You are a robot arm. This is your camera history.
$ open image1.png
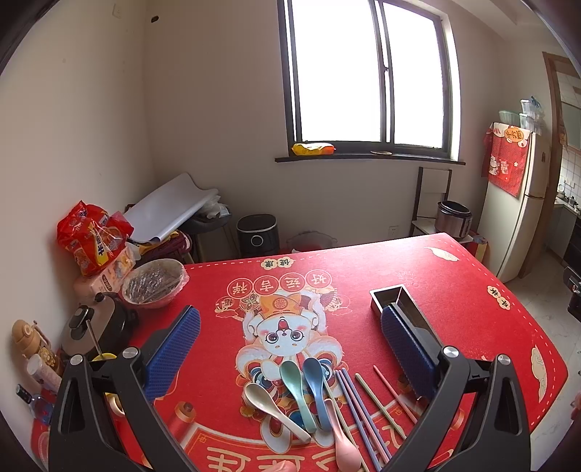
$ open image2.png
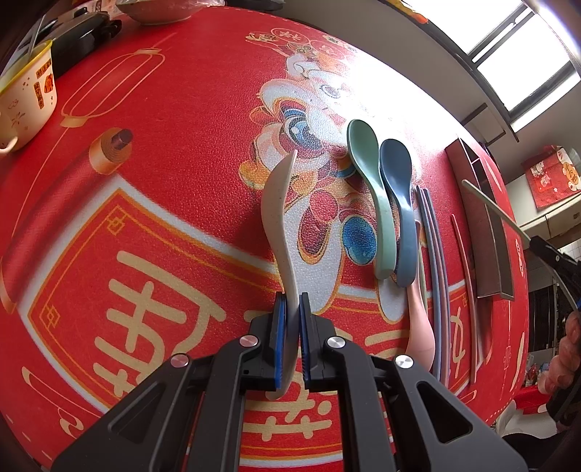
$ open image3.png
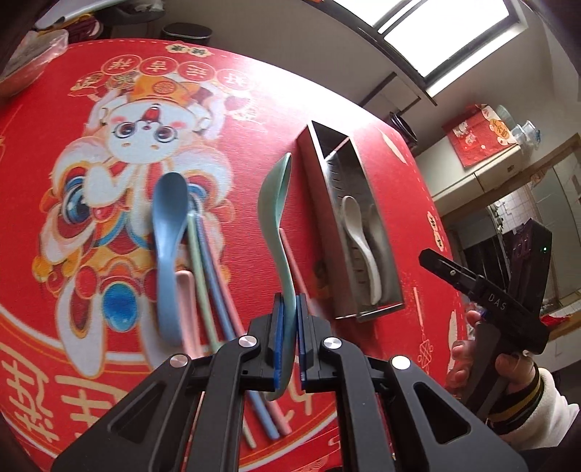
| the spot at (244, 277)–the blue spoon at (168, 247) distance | 3.0 inches |
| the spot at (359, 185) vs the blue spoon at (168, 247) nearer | the blue spoon at (168, 247) |
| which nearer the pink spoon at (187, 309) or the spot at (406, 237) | the pink spoon at (187, 309) |
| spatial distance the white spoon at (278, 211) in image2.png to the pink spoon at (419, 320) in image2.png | 5.5 inches |
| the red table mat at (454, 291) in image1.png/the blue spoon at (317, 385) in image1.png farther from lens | the red table mat |
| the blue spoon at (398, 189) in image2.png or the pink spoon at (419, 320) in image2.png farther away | the blue spoon |
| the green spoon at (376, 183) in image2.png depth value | 6.7 inches |
